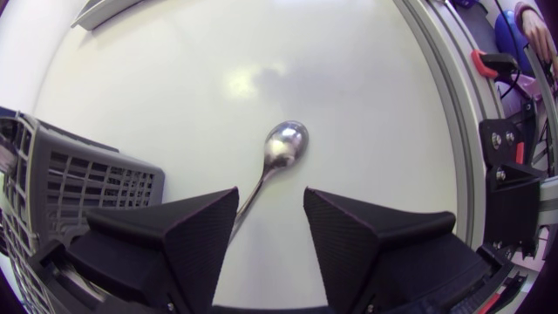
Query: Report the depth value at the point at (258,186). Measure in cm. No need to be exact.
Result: Around 14 centimeters
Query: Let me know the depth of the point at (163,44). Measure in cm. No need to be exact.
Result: Around 19 centimeters
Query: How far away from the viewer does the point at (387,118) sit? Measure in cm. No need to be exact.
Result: Around 14 centimeters
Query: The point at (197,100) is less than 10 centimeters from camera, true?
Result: No
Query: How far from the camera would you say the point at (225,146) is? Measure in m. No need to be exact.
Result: Around 0.15 meters
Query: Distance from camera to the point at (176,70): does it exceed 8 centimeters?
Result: Yes
